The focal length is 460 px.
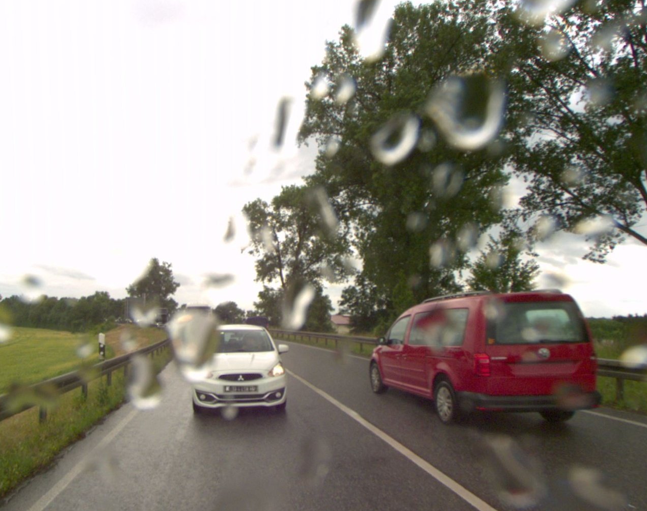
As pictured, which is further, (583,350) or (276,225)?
(276,225)

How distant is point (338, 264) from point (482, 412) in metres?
67.4

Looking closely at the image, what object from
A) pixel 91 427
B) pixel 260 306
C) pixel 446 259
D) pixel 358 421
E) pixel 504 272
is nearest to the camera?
pixel 91 427

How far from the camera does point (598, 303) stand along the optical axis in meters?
4.91

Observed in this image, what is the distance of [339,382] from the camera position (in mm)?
12212

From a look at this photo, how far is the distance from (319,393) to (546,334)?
6480 millimetres

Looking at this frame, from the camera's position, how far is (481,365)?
5855 mm

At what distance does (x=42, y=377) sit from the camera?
62.7ft

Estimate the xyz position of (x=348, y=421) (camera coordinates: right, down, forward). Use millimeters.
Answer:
(375, 2698, 7450)

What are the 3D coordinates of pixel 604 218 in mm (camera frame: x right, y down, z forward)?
(18546, -2142, 36613)

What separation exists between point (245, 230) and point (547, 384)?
203 feet

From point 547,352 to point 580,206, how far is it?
1554 inches

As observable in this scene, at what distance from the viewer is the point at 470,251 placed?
59.7 m

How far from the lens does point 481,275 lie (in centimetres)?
2576

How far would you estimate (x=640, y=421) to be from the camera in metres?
4.62

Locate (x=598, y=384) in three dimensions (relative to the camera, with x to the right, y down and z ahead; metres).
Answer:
(2.41, 1.20, 4.57)

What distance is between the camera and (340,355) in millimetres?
21242

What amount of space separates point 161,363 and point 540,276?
1898 cm

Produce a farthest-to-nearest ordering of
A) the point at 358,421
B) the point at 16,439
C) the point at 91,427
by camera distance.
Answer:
the point at 358,421
the point at 91,427
the point at 16,439

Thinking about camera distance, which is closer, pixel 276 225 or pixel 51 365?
pixel 51 365

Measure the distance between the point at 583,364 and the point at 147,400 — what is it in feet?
25.8

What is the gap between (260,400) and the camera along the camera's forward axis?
7.02 metres

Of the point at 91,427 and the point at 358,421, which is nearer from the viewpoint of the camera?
the point at 91,427
